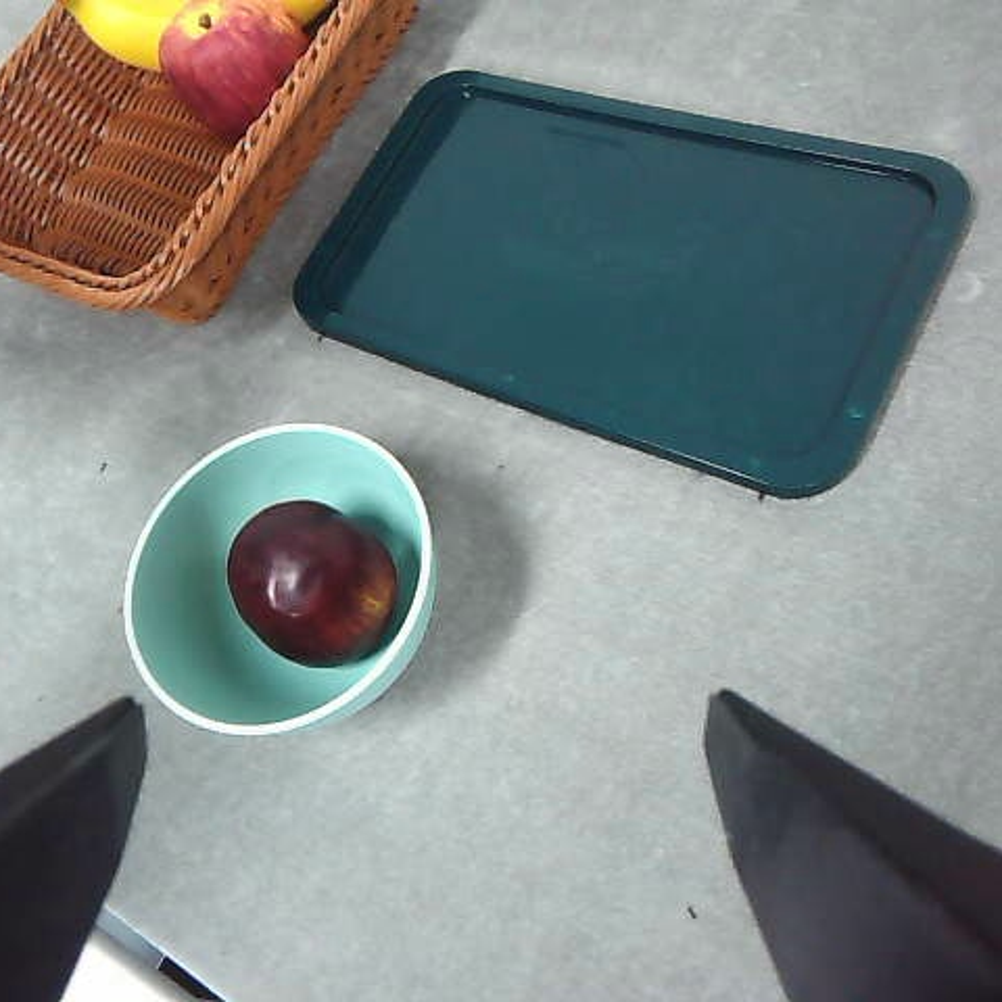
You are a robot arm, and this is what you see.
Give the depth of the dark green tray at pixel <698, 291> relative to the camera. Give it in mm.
About 398 millimeters from the camera.
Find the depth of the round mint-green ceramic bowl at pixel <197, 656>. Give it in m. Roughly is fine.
Around 0.36 meters.
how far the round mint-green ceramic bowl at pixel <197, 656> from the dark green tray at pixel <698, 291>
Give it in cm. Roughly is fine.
Around 25 centimeters, point to point.
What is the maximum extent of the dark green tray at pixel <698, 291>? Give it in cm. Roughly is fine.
I'd put the dark green tray at pixel <698, 291> at 27 centimeters.
